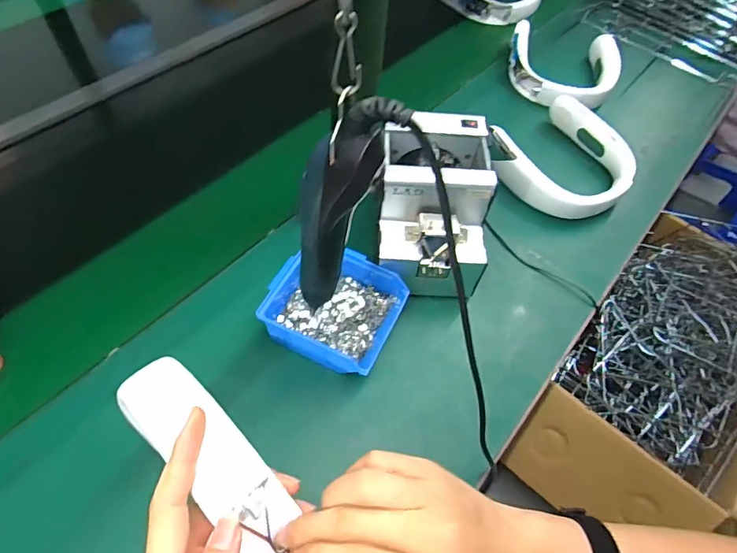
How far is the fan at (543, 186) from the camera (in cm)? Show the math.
Opposite edges: (492, 163), (636, 163)
Physical size ~ 22.2 cm
Size in pixels = 636 - 492 = 144 px
Focal length ~ 460 px
Distance from the camera = focal length * physical size / size in pixels = 460 * 22.2 / 144 = 70.9 cm
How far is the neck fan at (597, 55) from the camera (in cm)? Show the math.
Opposite edges: (508, 65), (621, 65)
Physical size ~ 20.9 cm
Size in pixels = 621 - 508 = 113 px
Distance from the camera = focal length * physical size / size in pixels = 460 * 20.9 / 113 = 85.1 cm
